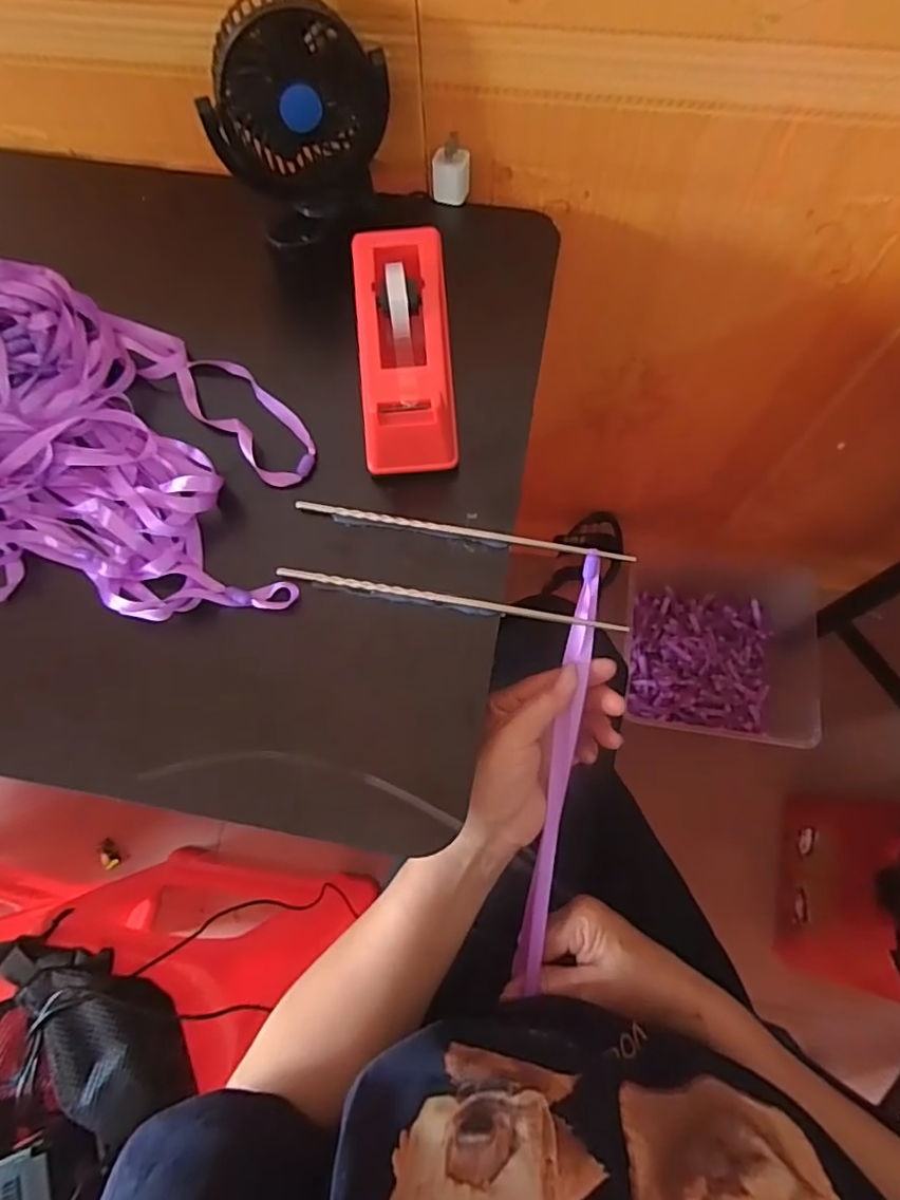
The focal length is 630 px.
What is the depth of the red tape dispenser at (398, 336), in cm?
41.8
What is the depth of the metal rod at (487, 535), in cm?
41.2
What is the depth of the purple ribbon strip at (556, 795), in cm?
40.9
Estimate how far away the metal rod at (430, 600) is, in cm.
39.7
